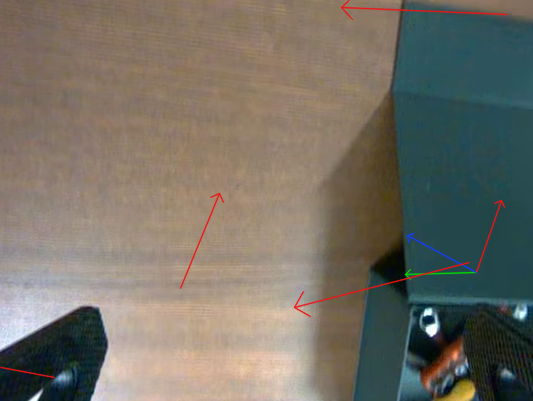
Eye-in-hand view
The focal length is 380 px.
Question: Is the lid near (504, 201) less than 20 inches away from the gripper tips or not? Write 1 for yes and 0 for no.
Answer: 1

